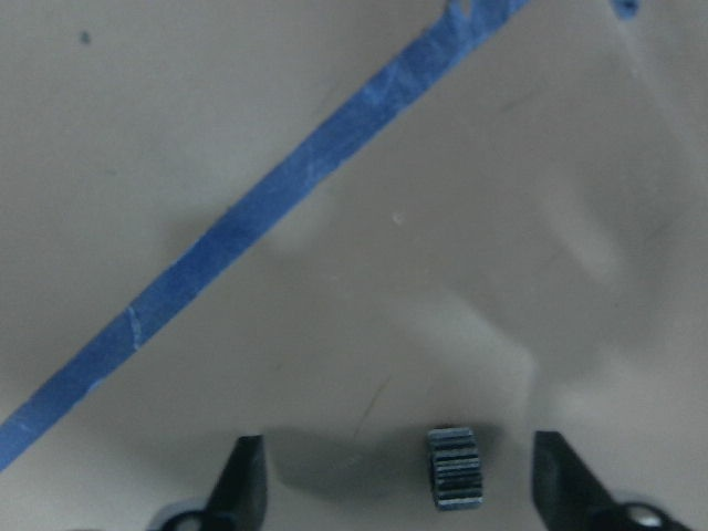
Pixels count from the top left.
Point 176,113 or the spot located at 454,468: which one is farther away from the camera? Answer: the spot located at 454,468
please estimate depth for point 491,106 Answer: 11.8 cm
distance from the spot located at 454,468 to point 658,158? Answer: 9.8 cm
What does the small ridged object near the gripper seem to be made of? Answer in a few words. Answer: Dark grey metal
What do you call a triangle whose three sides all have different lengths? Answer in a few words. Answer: A scalene triangle
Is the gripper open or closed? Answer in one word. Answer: Open
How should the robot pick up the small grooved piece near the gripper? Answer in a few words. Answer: Center it, then grip both sides gently
